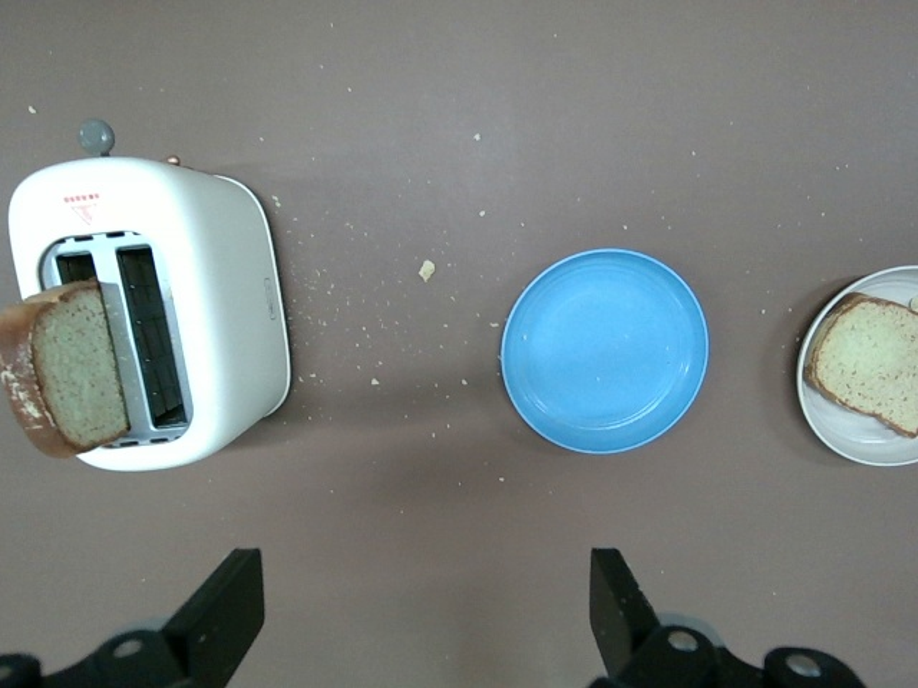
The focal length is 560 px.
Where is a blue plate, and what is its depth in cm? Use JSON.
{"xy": [604, 351], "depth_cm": 54.9}
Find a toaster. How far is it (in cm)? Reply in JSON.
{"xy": [174, 240], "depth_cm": 37.4}
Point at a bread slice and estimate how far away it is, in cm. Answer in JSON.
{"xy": [59, 371], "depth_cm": 33.6}
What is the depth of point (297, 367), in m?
0.554
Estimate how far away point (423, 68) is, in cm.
50.6
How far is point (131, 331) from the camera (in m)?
0.388
